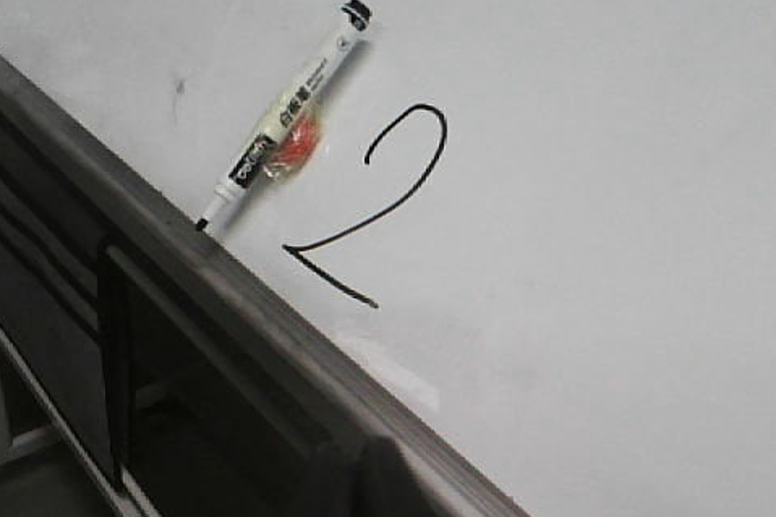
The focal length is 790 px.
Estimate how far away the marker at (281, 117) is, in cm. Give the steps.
True size: about 13.5 cm
Edge pixels: (200, 229), (363, 6)
Apparent size = sqrt((363 - 200)^2 + (229 - 6)^2) = 276 px
Distance = focal length * true size / apparent size = 790 * 13.5 / 276 = 38.6 cm
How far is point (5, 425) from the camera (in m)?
1.301
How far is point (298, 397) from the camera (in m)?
0.372
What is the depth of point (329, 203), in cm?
38.4
